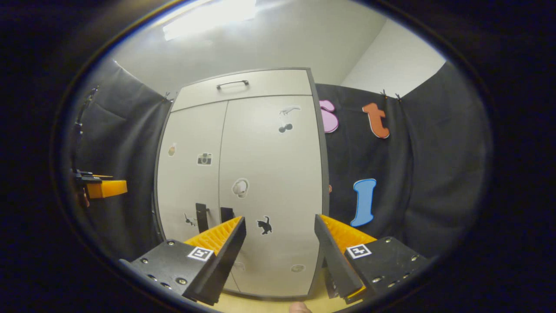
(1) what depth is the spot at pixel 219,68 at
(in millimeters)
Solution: 1474 millimeters
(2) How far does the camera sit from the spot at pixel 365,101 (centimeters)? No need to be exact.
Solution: 75 centimeters
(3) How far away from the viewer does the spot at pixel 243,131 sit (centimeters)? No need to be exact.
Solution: 38 centimeters
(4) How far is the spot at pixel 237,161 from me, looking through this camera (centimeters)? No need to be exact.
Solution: 37 centimeters
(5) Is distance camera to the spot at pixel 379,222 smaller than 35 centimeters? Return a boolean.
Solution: false
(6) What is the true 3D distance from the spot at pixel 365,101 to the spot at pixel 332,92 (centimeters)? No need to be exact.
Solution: 24 centimeters
